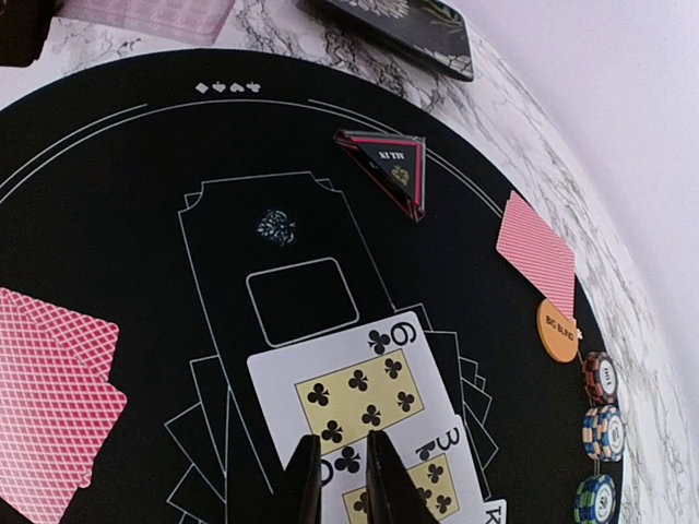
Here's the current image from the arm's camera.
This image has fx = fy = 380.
Input: What's the camera's distance to pixel (203, 441) (centimeters)? Leave out the unit.
Output: 12.0
Input: Guess how far pixel (531, 447) is from the lens. (Unit: centimeters) Leave out the unit.
Output: 18.2
Input: How much more remote from the camera is pixel (530, 157) than pixel (317, 168) (centimeters)? Leave out the unit.
Output: 13.9
Input: Does the gap between the lens and pixel (584, 35) exceed 67 centimeters?
Output: no
